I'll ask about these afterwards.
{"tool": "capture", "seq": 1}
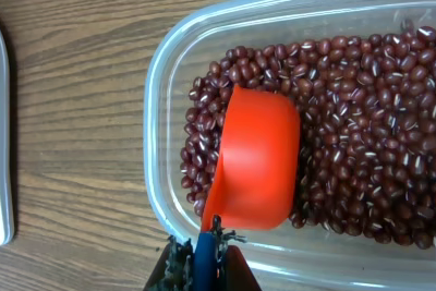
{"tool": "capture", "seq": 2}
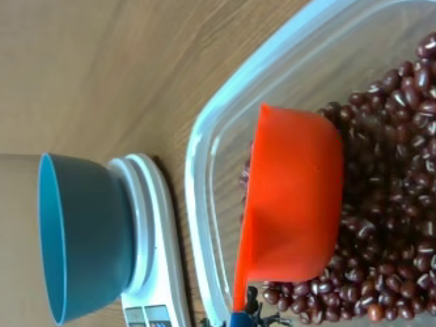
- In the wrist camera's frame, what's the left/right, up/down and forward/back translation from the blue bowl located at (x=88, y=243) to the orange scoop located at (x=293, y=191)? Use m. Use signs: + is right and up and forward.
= 0.151, 0.042, -0.225
